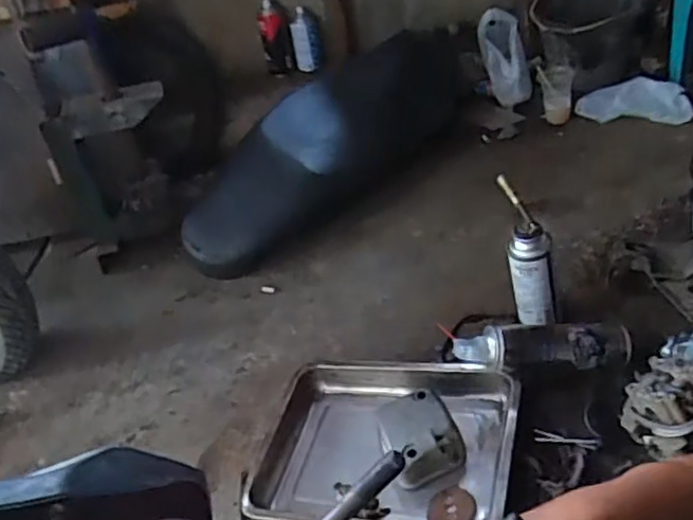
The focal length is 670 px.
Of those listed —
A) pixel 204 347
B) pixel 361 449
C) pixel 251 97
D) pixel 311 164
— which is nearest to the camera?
pixel 361 449

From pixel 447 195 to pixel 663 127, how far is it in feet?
1.642

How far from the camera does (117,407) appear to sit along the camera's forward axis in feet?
3.763

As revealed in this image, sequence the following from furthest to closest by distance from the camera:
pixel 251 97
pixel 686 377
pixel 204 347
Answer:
pixel 251 97
pixel 204 347
pixel 686 377

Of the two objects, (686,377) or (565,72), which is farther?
(565,72)

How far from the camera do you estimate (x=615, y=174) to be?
137.6cm

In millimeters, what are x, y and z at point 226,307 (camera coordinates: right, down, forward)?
(-228, 92, 1310)

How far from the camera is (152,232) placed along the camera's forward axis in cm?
143.7

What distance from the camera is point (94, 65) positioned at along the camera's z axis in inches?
53.44

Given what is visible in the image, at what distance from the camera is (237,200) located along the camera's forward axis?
1.426 meters

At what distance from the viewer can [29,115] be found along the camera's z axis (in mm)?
1487

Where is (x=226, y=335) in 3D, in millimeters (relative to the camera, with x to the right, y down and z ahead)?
(-215, 137, 1234)

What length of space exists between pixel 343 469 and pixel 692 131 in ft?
3.325

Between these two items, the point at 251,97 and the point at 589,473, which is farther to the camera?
the point at 251,97

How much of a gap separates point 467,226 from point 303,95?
49.0 cm

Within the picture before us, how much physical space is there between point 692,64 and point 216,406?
1373mm

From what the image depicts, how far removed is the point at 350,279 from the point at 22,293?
0.549 metres

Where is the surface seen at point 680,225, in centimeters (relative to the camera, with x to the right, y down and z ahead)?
(59.3, -6.2, 114.1)

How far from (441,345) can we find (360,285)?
262mm

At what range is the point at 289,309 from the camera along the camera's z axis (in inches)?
50.26

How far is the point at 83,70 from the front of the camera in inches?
53.23

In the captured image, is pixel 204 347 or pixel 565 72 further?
pixel 565 72

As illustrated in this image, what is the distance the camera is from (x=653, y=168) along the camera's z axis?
4.115 ft
